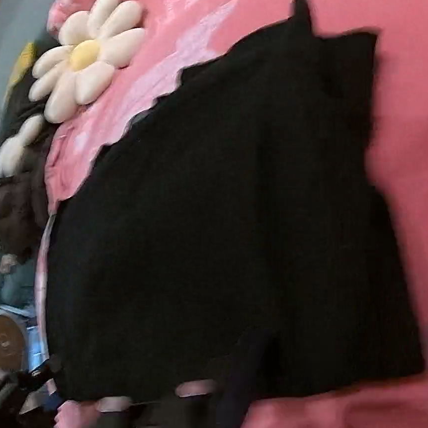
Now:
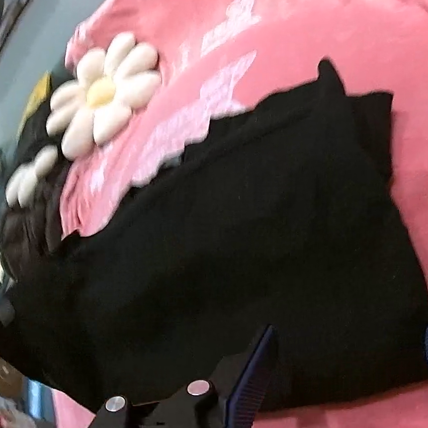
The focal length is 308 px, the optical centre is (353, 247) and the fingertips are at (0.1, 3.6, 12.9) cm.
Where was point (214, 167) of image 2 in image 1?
[170, 120]
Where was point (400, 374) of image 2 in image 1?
[393, 365]
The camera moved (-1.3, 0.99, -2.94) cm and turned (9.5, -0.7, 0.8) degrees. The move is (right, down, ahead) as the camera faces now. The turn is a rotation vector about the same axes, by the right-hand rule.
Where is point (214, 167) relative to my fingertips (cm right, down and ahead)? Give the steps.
Same point in image 1: (170, 120)
Lens distortion: too large to triangulate
Depth ≈ 21.3 cm
Right of the camera ≈ -10.6 cm
Down from the camera ≈ -6.1 cm
Offset = (right, down, depth) - fingertips = (-10.6, -6.1, 21.3) - (0.1, 3.6, 12.9) = (-10.7, -9.7, 8.4) cm
Is that point where the fingertips would close? no
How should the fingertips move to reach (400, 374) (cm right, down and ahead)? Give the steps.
Same point in image 1: (393, 365)
Lens distortion: large, but it mostly cancels out here
With the camera's turn undone = (393, 365) rotated by (-9.5, 0.7, -0.8) degrees = (402, 428)
Disparity in y = 428 - 374 = 54 px
Pixels from centre = 428 - 247 = 181 px
Depth = (focal length · move down - pixels from centre · move ahead) / disparity = (308 · 0.99 - 181 · (-2.94)) / 54 = (304.92 - (-532.14)) / 54 = 837.06 / 54 = 15.5 cm
Right of the camera ≈ 2.6 cm
Down from the camera ≈ 6.9 cm
Offset = (right, down, depth) - fingertips = (2.6, 6.9, 15.5) - (0.1, 3.6, 12.9) = (2.5, 3.3, 2.6) cm
Is that point where the fingertips would close? no
